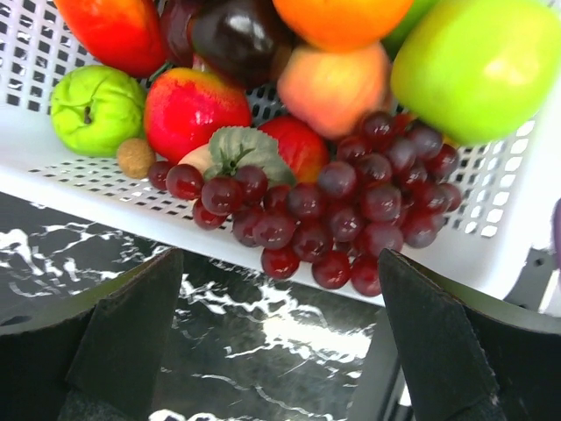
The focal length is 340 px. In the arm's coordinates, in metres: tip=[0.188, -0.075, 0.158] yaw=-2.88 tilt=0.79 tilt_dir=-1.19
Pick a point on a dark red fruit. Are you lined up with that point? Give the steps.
Dark red fruit: pixel (330, 271)
Where the gripper would land if it went straight down: (285, 250)
Error right in the picture ≈ 0.022 m
Error up in the picture ≈ -0.011 m
Picture right, in the arm's axes = (cos(yaw), sin(yaw)) = (cos(-2.88), sin(-2.88)) = (-0.966, -0.259)
Picture up, in the arm's axes = (-sin(yaw), cos(yaw)) = (0.259, -0.966)
Move = error right · picture right + error up · picture up = 0.022 · (-0.966, -0.259) + (-0.011) · (0.259, -0.966) = (-0.024, 0.005) m
Target = tip + move = (0.188, -0.075) + (-0.024, 0.005) = (0.164, -0.070) m
Distance to move = √((-0.024)² + 0.005²) = 0.025 m
Lined up (within 0.02 m)? 0.025 ≥ 0.02, so no
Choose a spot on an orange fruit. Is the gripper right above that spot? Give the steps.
Orange fruit: pixel (334, 25)
Where the gripper would land if it went straight down: (285, 250)
Error right in the picture ≈ 0.024 m
Error up in the picture ≈ 0.106 m
Picture right, in the arm's axes = (cos(yaw), sin(yaw)) = (cos(-2.88), sin(-2.88)) = (-0.966, -0.259)
Picture up, in the arm's axes = (-sin(yaw), cos(yaw)) = (0.259, -0.966)
Move = error right · picture right + error up · picture up = 0.024 · (-0.966, -0.259) + 0.106 · (0.259, -0.966) = (0.004, -0.109) m
Target = tip + move = (0.188, -0.075) + (0.004, -0.109) = (0.192, -0.184) m
Distance to move = √(0.004² + (-0.109)²) = 0.109 m
Lined up (within 0.02 m)? 0.109 ≥ 0.02, so no
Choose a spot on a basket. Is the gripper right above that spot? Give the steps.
Basket: pixel (507, 179)
Where the gripper would land if it went straight down: (285, 250)
Error right in the picture ≈ 0.123 m
Error up in the picture ≈ 0.034 m
Picture right, in the arm's axes = (cos(yaw), sin(yaw)) = (cos(-2.88), sin(-2.88)) = (-0.966, -0.259)
Picture up, in the arm's axes = (-sin(yaw), cos(yaw)) = (0.259, -0.966)
Move = error right · picture right + error up · picture up = 0.123 · (-0.966, -0.259) + 0.034 · (0.259, -0.966) = (-0.110, -0.065) m
Target = tip + move = (0.188, -0.075) + (-0.110, -0.065) = (0.078, -0.140) m
Distance to move = √((-0.110)² + (-0.065)²) = 0.128 m
Lined up (within 0.02 m)? 0.128 ≥ 0.02, so no
